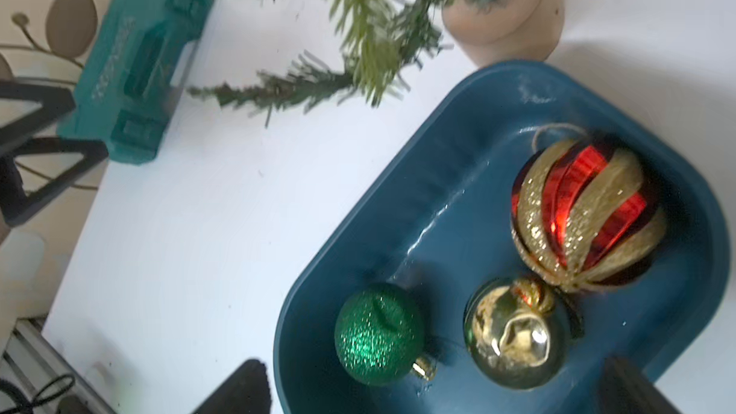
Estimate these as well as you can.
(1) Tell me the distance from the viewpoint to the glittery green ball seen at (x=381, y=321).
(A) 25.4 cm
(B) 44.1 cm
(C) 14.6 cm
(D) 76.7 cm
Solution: A
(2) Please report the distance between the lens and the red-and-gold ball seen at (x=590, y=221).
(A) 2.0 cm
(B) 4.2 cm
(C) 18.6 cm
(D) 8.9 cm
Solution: C
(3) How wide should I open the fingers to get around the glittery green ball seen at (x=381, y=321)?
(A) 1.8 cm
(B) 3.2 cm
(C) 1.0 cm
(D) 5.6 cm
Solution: D
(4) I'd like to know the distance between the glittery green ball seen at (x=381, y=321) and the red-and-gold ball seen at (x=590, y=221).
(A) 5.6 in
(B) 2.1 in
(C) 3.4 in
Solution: A
